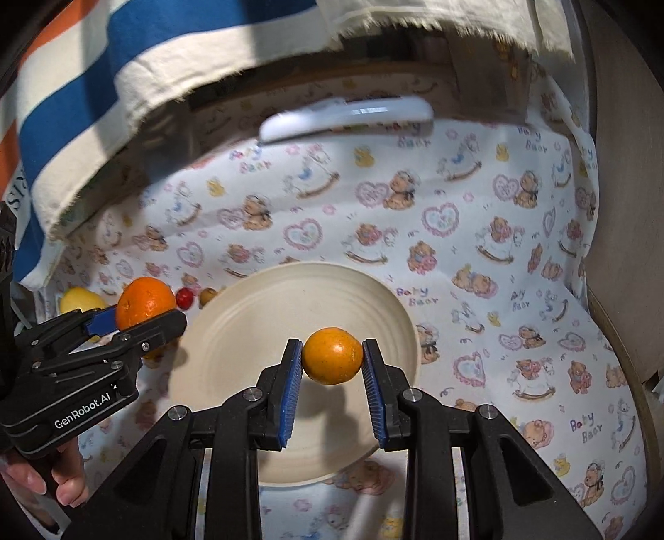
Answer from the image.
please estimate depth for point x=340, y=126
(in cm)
16.7 centimeters

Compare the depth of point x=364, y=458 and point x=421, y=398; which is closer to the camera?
Point x=421, y=398

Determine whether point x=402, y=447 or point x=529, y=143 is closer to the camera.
Point x=402, y=447

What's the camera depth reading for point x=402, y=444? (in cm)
6.5 centimeters

